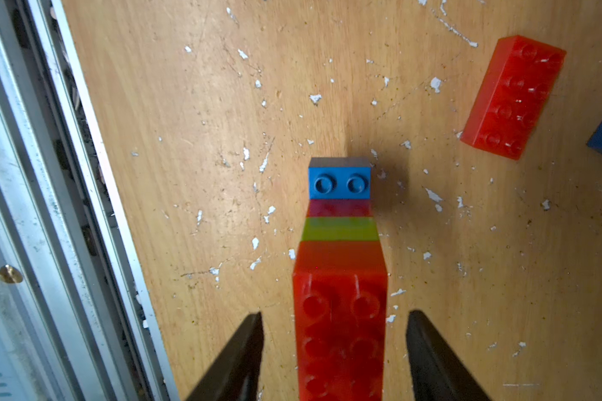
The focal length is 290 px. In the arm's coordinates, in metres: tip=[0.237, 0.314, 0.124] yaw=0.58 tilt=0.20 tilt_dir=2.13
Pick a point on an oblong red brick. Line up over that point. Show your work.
Oblong red brick: at (340, 310)
Where the gripper would land: (328, 328)
Gap right in the image ≈ 0.004 m
Gap up in the image ≈ 0.007 m
Image right, in the arm's axes = (cos(yaw), sin(yaw)) = (cos(0.58), sin(0.58)) = (0.836, 0.548)
Image up, in the arm's axes = (-sin(yaw), cos(yaw)) = (-0.548, 0.836)
Move = gap right * image right + gap up * image up = 0.004 * (0.836, 0.548) + 0.007 * (-0.548, 0.836) = (0.000, 0.008) m
Goal = tip + move = (0.237, 0.314) + (0.000, 0.008) = (0.237, 0.322) m
Distance to move = sqrt(0.000^2 + 0.008^2) = 0.008 m
Lined up before the move (within 0.02 m)? 0.008 < 0.02, so yes
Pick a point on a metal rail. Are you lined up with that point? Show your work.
Metal rail: at (45, 133)
Where the gripper would land: (328, 328)
Gap right in the image ≈ -0.208 m
Gap up in the image ≈ 0.039 m
Image right, in the arm's axes = (cos(yaw), sin(yaw)) = (cos(0.58), sin(0.58)) = (0.836, 0.548)
Image up, in the arm's axes = (-sin(yaw), cos(yaw)) = (-0.548, 0.836)
Move = gap right * image right + gap up * image up = -0.208 * (0.836, 0.548) + 0.039 * (-0.548, 0.836) = (-0.195, -0.081) m
Goal = tip + move = (0.237, 0.314) + (-0.195, -0.081) = (0.042, 0.233) m
Distance to move = sqrt((-0.195)^2 + (-0.081)^2) = 0.211 m
Lined up (within 0.02 m)? 0.211 >= 0.02, so no
